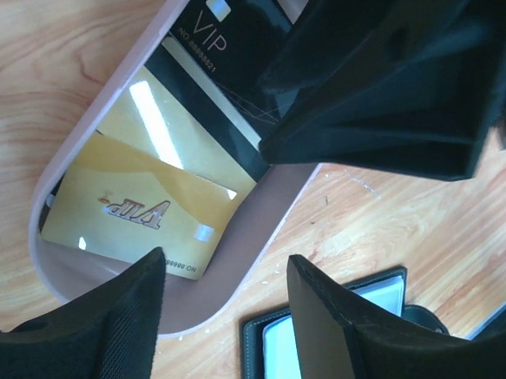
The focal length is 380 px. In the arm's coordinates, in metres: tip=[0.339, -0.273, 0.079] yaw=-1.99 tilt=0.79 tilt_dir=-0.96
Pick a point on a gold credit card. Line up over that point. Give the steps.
Gold credit card: pixel (132, 205)
Going straight down, the gripper lands at: (183, 227)
Offset right in the image ≈ -0.026 m
Offset up in the image ≈ 0.012 m
Image right, in the arm's axes = (cos(yaw), sin(yaw)) = (cos(-1.99), sin(-1.99)) = (-0.407, -0.913)
Image up, in the arm's axes = (-sin(yaw), cos(yaw)) = (0.913, -0.407)
Move = offset right * image right + offset up * image up = -0.026 * (-0.407, -0.913) + 0.012 * (0.913, -0.407) = (0.022, 0.019) m
New position = tip + move = (0.339, -0.273) + (0.022, 0.019) = (0.361, -0.254) m
Distance to move = sqrt(0.022^2 + 0.019^2) = 0.029 m
Lined up already (within 0.02 m)? 0.029 >= 0.02, so no
